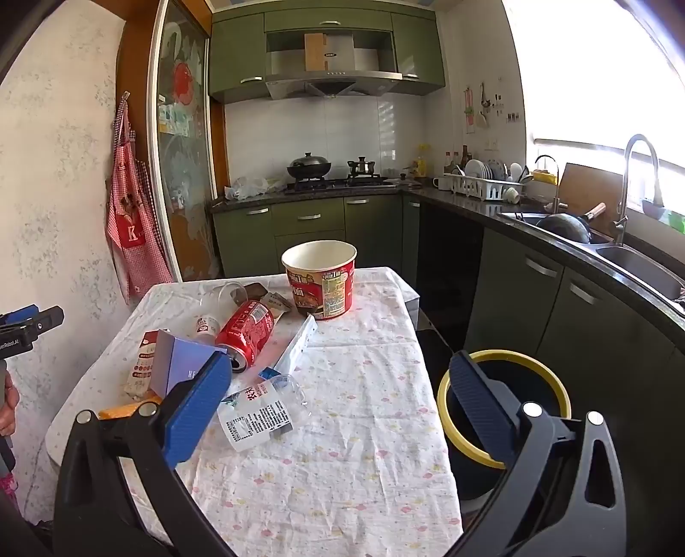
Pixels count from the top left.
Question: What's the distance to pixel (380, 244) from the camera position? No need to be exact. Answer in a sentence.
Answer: Pixel (380, 244) sits about 177 cm away.

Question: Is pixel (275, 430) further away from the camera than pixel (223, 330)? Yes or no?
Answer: no

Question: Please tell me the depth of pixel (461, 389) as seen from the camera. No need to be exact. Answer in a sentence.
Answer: It's roughly 9 cm from the lens.

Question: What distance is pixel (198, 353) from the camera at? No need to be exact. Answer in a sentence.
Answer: The depth is 25 cm.

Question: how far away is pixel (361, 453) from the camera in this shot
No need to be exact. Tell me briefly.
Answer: Somewhere near 23 cm.

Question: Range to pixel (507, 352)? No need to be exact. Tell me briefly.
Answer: Maybe 40 cm.

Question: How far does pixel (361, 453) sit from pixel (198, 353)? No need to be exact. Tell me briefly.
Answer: Just about 21 cm.

